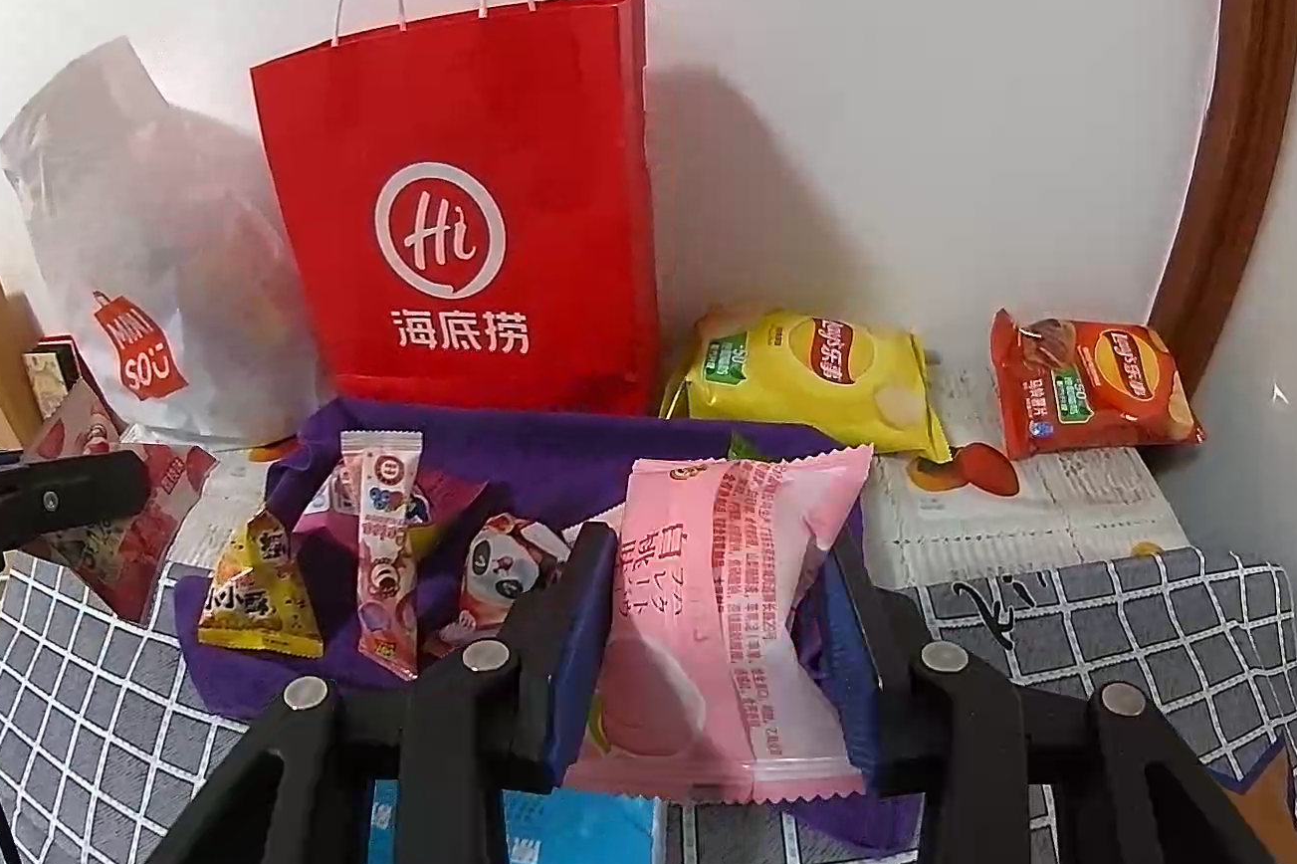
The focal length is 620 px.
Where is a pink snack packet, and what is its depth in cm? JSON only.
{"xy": [705, 707], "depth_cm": 8.8}
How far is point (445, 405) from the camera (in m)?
0.38
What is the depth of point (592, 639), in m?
0.09
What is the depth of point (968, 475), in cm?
38.9
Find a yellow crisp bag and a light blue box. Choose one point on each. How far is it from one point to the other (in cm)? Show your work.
Yellow crisp bag: pixel (838, 378), depth ~ 40.0 cm
Light blue box: pixel (583, 855), depth ~ 15.5 cm
Gap in the image plane ~ 20.2 cm
Depth gap = 40.0 - 15.5 = 24.5 cm
Total distance = sqrt(gap in the image plane**2 + depth gap**2) = sqrt(20.2**2 + 24.5**2) = 31.8 cm
